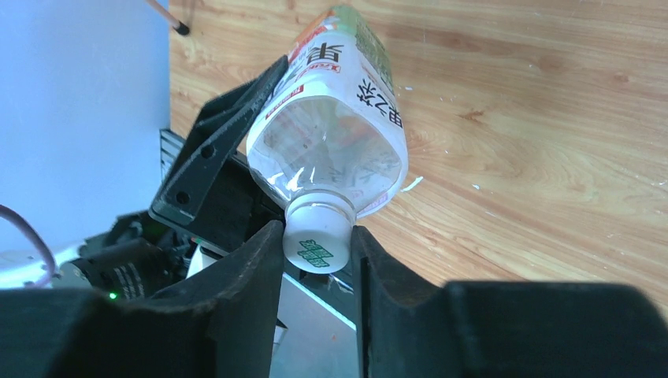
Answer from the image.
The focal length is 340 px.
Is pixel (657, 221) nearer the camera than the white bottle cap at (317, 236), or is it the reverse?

The white bottle cap at (317, 236).

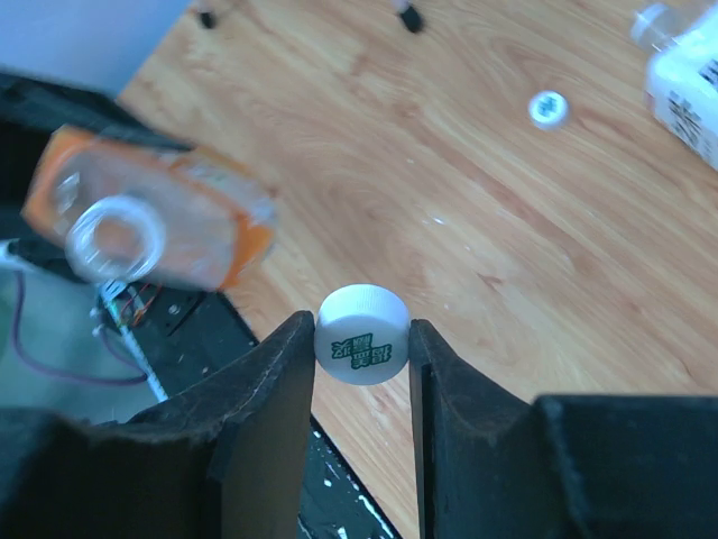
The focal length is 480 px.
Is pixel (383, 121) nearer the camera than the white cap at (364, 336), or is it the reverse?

The white cap at (364, 336).

